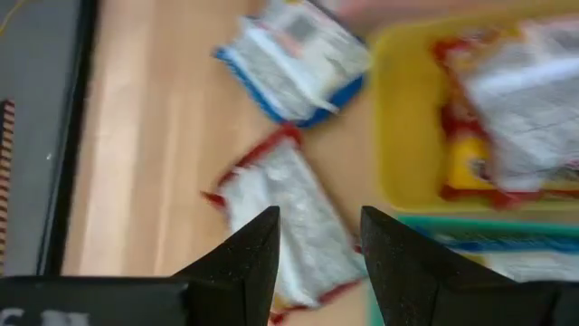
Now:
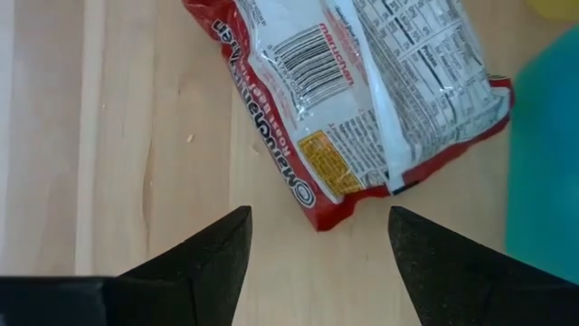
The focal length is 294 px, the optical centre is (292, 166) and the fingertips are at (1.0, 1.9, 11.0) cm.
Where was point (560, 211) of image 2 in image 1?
out of view
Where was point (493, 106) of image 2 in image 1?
[351, 269]
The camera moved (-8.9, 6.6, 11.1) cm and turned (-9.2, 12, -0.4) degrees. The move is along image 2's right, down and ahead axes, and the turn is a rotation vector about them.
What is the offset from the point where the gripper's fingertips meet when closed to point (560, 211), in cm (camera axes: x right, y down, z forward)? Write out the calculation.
In image 1: out of view, so can't triangulate
Depth by eye ≈ 11.7 cm
Right of the camera = (x − centre x) × depth ÷ focal length = (560 − 292) × 11.7 ÷ 294 = 10.7 cm
Down from the camera = (y − centre y) × depth ÷ focal length = (211 − 166) × 11.7 ÷ 294 = 1.8 cm
From the fingertips = (right, down, depth) − fingertips = (10.7, 1.8, 11.7) − (1.0, 1.9, 11.0) = (9.7, -0.1, 0.7) cm
Between the fingers? no
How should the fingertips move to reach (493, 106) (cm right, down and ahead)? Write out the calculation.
In image 1: (351, 269)
Lens distortion: small
With the camera's turn undone = (351, 269) rotated by (9.2, -12, 0.4) degrees = (287, 217)
Parallax in x = 287 − 493 = -206 px
Pixels from centre = 287 − 292 = -5 px
Depth = (focal length × move right − pixels from centre × move ahead) ÷ parallax = (294 × (-8.9) − (-5) × 11.1) ÷ (-206) = (-2616.6 − (-55.5)) ÷ (-206) = -2561.1 ÷ (-206) = 12.4 cm
Right of the camera = (x − centre x) × depth ÷ focal length = (493 − 292) × 12.4 ÷ 294 = 8.5 cm
Down from the camera = (y − centre y) × depth ÷ focal length = (106 − 166) × 12.4 ÷ 294 = -2.5 cm
From the fingertips = (right, down, depth) − fingertips = (8.5, -2.5, 12.4) − (1.0, 1.9, 11.0) = (7.5, -4.4, 1.4) cm
Between the fingers? no
